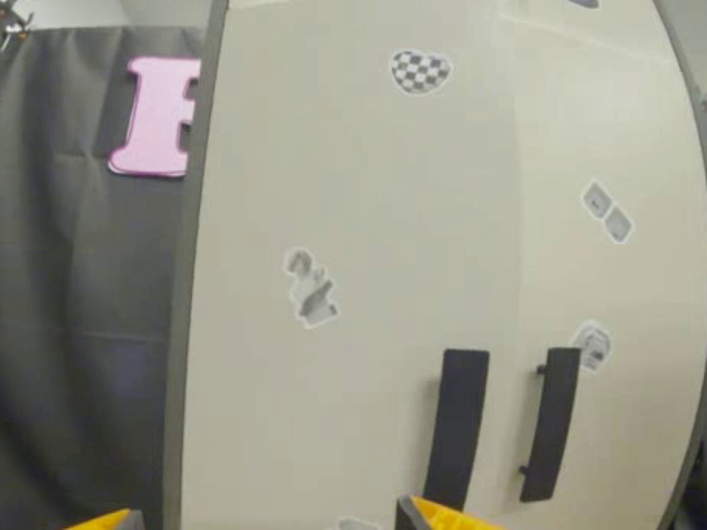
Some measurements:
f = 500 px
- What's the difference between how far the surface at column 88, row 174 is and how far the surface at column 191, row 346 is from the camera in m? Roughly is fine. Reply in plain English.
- About 0.53 m further away.
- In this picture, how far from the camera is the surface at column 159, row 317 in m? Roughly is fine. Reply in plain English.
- 0.79 m, roughly.
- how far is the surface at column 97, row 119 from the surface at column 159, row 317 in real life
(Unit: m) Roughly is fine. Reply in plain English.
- About 0.48 m, straight-line.
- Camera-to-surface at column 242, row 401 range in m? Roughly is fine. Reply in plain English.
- The surface at column 242, row 401 sits about 0.28 m away.
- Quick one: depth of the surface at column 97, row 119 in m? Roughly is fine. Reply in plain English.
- It's about 0.85 m away.
